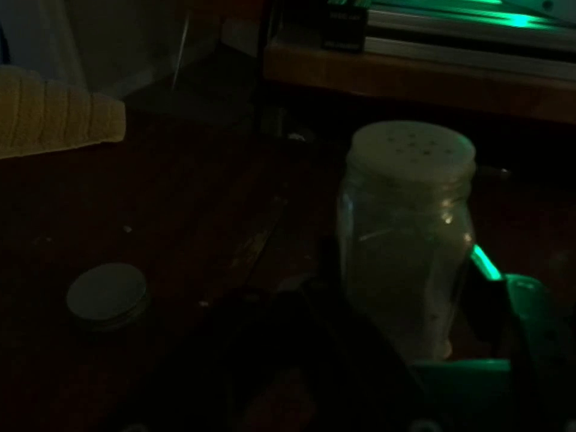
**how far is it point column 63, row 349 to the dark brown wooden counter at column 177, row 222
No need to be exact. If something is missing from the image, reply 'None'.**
0.11 m

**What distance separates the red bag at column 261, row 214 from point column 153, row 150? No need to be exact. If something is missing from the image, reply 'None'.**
None

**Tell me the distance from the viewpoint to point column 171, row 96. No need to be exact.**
2.20 m

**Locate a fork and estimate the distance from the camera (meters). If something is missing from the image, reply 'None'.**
None

